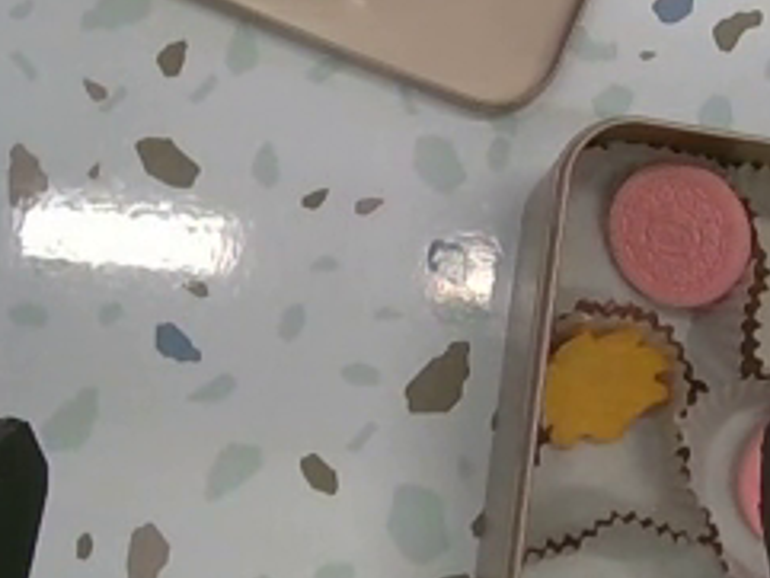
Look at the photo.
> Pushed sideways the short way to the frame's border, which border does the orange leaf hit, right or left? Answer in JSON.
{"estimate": "right"}
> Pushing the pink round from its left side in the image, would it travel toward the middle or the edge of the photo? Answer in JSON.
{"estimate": "the edge"}
